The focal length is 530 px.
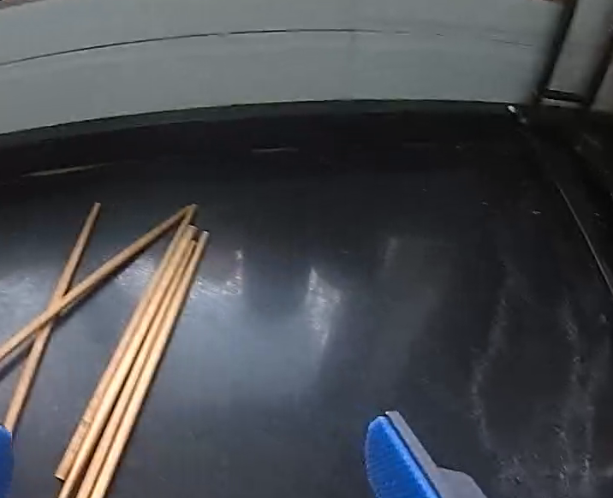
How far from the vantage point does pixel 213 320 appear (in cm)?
36.3

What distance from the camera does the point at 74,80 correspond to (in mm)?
393

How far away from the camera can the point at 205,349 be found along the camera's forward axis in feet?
1.144

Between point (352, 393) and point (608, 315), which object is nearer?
point (352, 393)

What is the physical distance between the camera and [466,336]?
1.247 feet

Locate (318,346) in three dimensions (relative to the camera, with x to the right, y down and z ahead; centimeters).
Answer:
(0.9, 6.7, 36.1)

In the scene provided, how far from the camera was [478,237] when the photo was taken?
0.442m

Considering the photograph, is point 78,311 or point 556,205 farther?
point 556,205

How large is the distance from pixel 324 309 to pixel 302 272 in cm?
3.6

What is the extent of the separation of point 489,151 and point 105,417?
0.438 metres

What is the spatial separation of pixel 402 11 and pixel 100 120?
0.279 metres

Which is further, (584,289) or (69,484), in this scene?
(584,289)

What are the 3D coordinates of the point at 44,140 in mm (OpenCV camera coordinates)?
(-227, -100, 415)

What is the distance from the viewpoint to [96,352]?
33.7cm

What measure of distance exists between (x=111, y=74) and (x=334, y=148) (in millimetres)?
212

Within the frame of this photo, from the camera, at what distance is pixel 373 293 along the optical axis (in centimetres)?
39.5

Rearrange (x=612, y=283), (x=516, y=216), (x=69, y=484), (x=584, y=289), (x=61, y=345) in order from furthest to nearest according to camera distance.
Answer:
(x=516, y=216) > (x=584, y=289) > (x=612, y=283) > (x=61, y=345) > (x=69, y=484)

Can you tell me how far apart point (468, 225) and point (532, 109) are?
0.501ft

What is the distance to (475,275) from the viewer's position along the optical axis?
41.7cm

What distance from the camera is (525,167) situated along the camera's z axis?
1.681ft

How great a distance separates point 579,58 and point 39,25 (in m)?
0.495

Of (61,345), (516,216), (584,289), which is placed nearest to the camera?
(61,345)

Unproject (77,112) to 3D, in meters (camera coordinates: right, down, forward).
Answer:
(-0.195, -0.124, 0.418)
